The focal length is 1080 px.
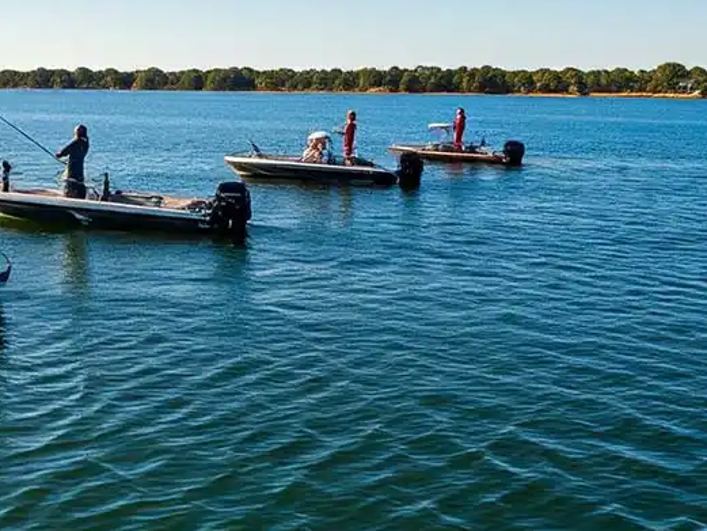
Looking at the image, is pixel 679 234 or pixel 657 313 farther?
pixel 679 234

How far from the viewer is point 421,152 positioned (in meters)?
50.8

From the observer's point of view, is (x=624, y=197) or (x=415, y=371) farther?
(x=624, y=197)

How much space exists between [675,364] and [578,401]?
264cm

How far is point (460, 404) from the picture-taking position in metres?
13.9

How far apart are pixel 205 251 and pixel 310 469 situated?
14.2 meters

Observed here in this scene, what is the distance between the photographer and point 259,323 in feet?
59.2

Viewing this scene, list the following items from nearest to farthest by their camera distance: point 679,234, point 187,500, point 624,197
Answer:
1. point 187,500
2. point 679,234
3. point 624,197

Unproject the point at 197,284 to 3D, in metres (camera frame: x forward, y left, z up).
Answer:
(21.29, 3.10, -0.38)

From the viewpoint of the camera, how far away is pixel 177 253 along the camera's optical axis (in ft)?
81.7

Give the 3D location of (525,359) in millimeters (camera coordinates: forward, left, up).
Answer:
(16196, -2529, -1386)

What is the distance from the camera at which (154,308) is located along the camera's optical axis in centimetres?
1893

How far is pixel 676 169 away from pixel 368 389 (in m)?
43.1

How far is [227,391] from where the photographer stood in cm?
1409

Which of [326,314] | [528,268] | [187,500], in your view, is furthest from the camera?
[528,268]

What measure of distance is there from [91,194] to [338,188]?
44.4 feet

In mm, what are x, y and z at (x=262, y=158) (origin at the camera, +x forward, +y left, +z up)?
(40966, 3470, 4067)

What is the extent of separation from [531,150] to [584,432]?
183 feet

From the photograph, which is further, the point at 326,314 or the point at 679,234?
the point at 679,234

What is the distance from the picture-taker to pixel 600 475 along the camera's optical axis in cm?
1166

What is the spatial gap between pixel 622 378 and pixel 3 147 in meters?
53.5

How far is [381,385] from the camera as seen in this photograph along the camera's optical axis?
14.6m

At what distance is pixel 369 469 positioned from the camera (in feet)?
37.8
